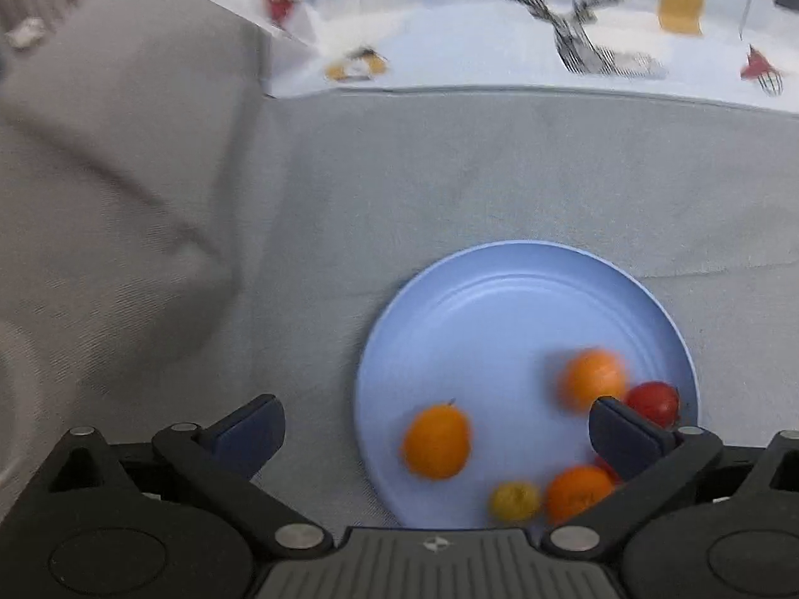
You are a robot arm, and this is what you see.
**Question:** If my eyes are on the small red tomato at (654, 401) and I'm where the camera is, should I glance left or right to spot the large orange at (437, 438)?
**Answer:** left

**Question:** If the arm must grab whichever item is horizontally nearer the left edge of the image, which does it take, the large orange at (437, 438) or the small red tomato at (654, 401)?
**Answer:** the large orange

